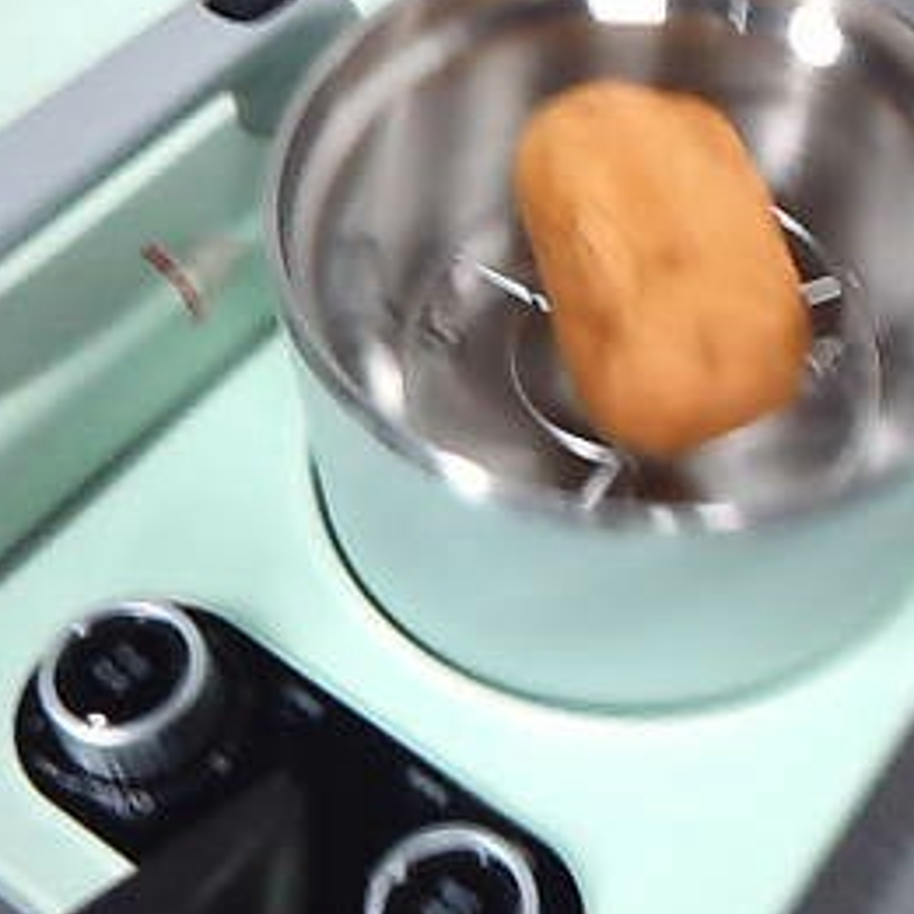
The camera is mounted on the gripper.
10 cm wide hole, the orange-brown potato at x=681, y=316 pass or not
Format: JSON
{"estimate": true}
What depth would a depth sensor at the camera report for the pot at x=579, y=576, in centimeters? No need to be exact. Format: JSON
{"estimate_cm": 29}
What's the camera depth reading for the orange-brown potato at x=681, y=316, in centimeters? No need to be exact. Format: JSON
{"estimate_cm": 31}
